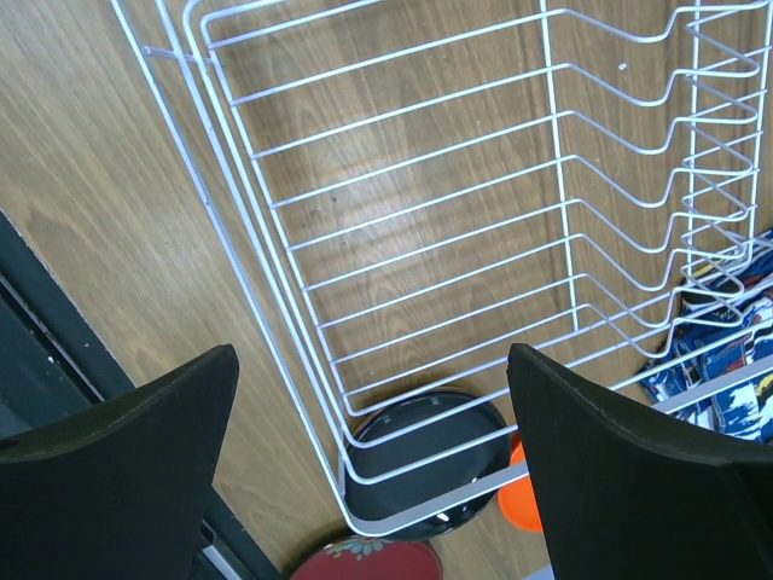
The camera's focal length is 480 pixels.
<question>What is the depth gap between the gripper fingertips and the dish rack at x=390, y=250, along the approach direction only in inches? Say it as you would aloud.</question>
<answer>six inches</answer>
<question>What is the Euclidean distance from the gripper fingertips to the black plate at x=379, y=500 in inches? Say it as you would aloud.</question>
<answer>twelve inches</answer>
